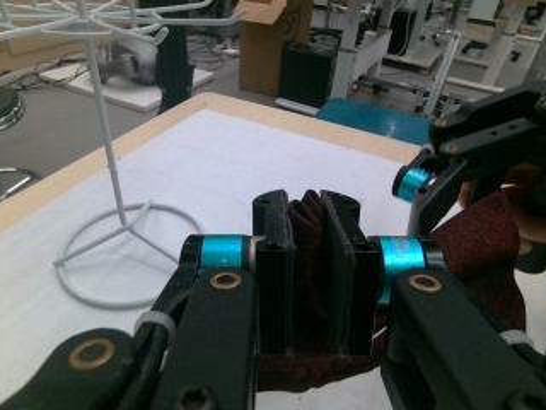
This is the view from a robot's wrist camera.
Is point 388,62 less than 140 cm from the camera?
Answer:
No.
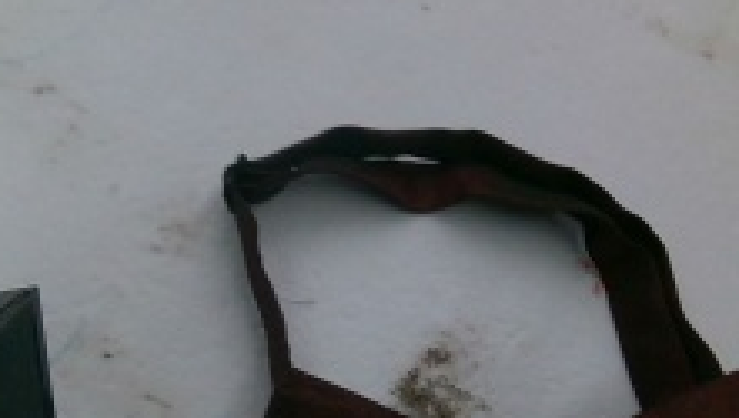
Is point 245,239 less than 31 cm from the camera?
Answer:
Yes.
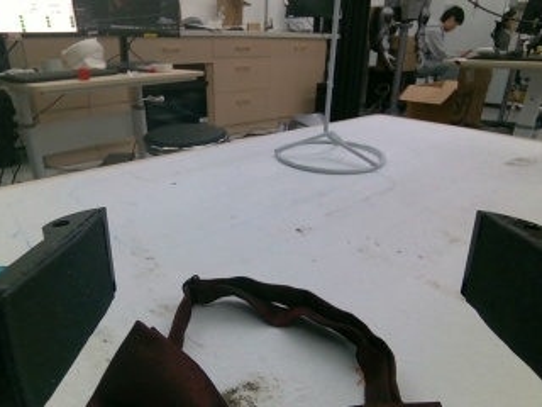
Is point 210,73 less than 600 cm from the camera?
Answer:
Yes.
